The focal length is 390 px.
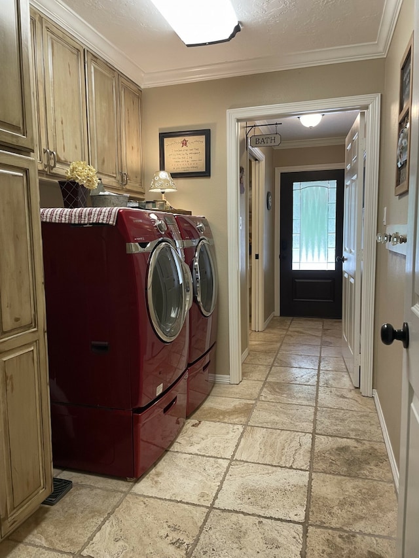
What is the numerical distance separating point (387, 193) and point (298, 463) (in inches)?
67.3

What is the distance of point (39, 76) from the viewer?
6.69 feet

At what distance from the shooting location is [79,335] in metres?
1.95

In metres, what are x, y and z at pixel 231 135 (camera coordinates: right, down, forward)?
(0.17, -1.10, 3.03)

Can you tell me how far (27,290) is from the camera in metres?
1.54

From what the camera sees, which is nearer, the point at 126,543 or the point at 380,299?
the point at 126,543

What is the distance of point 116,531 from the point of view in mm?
1631

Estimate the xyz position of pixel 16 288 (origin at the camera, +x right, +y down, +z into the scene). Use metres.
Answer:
(-0.73, 0.03, 1.48)

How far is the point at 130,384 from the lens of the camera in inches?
74.7

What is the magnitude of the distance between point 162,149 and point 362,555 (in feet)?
9.49

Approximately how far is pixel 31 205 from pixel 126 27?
152cm

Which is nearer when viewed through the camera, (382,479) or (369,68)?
(382,479)

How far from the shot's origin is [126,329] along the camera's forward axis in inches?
73.6

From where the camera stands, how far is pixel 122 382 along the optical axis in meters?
1.91

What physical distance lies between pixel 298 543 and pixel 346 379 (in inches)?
76.2

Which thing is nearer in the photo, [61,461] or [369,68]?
[61,461]

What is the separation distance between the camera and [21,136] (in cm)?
151

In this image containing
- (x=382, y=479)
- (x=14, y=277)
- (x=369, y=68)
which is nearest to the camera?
(x=14, y=277)

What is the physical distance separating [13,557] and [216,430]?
1.26 m

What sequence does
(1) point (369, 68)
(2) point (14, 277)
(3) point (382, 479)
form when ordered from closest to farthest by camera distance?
(2) point (14, 277)
(3) point (382, 479)
(1) point (369, 68)

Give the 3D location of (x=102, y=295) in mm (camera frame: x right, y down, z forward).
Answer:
(-514, 79, 1893)

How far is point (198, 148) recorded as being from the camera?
3133 millimetres

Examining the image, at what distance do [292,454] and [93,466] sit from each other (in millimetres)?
1070
